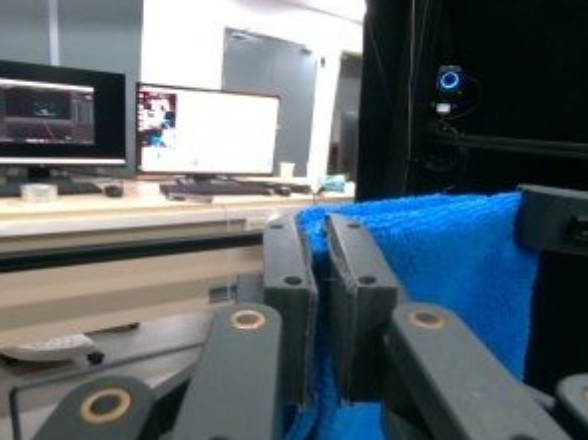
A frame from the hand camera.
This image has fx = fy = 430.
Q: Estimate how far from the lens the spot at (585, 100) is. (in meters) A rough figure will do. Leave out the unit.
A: 1.24
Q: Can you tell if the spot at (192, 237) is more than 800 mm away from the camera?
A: yes
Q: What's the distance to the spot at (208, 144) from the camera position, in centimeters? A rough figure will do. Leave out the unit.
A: 182
